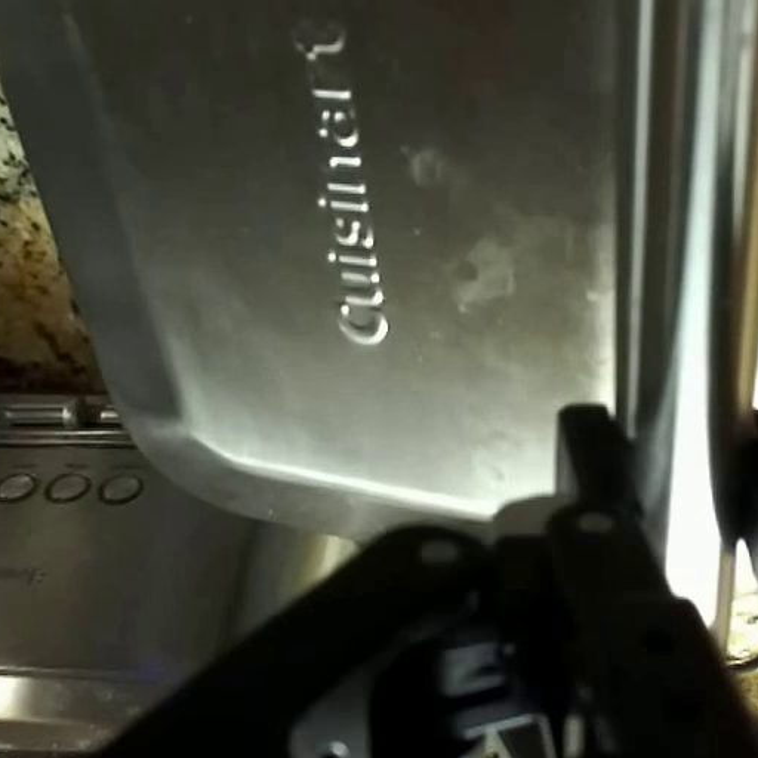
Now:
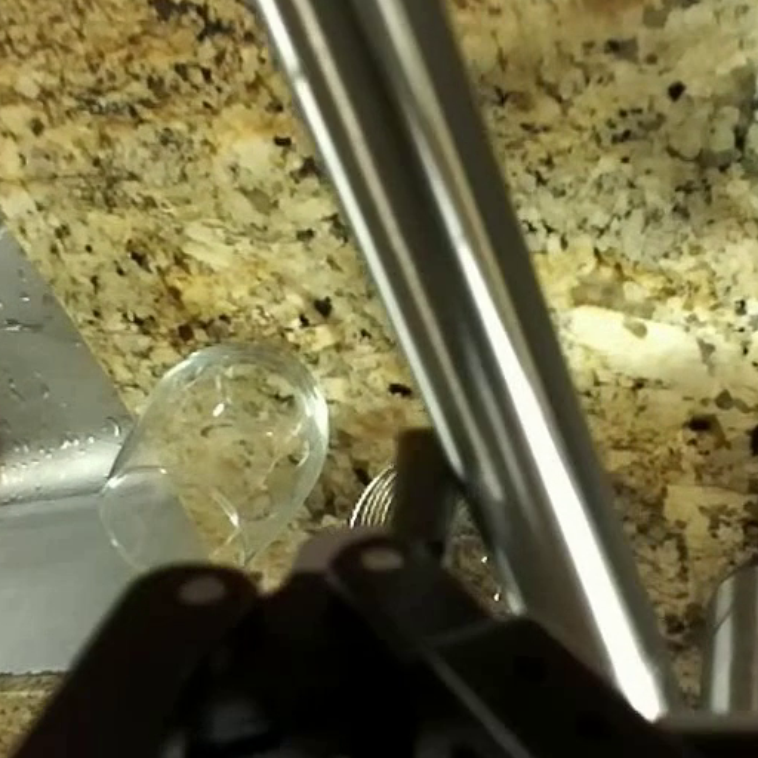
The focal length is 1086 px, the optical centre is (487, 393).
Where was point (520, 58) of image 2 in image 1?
out of view
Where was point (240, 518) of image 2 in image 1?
out of view
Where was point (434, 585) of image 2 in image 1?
on the gripper
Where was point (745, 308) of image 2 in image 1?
out of view
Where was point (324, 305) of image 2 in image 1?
out of view
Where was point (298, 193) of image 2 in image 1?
out of view
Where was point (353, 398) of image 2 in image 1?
out of view
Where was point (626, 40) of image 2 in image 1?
out of view
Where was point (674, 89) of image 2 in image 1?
out of view
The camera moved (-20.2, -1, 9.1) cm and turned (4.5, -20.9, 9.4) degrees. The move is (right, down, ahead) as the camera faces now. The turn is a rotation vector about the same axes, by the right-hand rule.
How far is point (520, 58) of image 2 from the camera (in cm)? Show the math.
In image 1: out of view, so can't triangulate
Estimated depth ≈ 41.8 cm
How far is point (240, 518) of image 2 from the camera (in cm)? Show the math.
In image 1: out of view, so can't triangulate
Estimated depth ≈ 53.4 cm
